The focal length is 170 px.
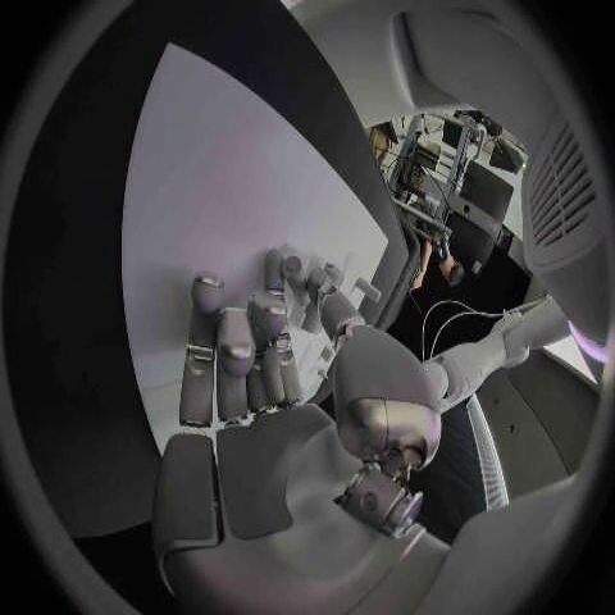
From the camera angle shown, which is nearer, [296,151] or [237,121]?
[237,121]

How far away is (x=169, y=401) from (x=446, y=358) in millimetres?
554

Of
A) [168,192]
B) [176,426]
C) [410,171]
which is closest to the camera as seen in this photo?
[168,192]

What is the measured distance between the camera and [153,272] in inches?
2.89

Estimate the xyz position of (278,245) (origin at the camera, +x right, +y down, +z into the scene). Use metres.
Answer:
(-0.019, -0.039, 0.133)

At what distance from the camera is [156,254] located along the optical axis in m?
0.07

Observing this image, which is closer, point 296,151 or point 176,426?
point 296,151

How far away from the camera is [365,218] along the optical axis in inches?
8.44

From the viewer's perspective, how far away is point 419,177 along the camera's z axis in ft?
2.93

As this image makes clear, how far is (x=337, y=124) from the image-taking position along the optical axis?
0.11 metres

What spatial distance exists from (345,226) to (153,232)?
0.18 metres

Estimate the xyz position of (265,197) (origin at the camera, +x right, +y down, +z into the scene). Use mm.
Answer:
(-25, -58, 105)

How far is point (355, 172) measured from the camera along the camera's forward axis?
15.8 centimetres

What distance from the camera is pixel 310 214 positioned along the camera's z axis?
141mm

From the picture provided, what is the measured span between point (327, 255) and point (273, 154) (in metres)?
0.11

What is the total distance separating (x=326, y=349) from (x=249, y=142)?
0.904 feet

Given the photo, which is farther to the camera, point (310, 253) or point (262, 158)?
point (310, 253)

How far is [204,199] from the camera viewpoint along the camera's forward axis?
3.07 inches

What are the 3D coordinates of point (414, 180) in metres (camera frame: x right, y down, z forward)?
(0.761, -0.689, 0.906)

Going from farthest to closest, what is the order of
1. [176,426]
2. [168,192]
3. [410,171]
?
[410,171] → [176,426] → [168,192]

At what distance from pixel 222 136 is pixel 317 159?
0.249ft

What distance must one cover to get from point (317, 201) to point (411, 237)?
0.95 m

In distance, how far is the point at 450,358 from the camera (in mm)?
346
